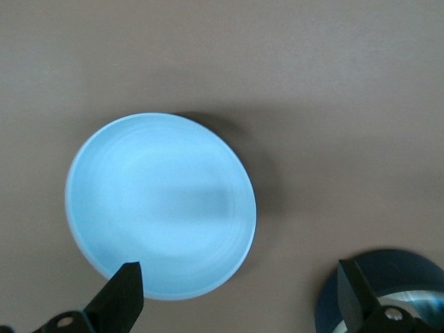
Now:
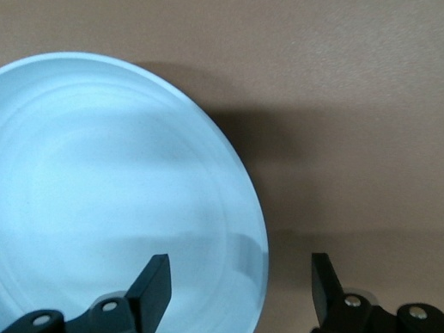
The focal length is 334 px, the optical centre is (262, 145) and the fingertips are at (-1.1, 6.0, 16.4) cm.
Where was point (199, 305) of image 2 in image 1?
[220, 237]
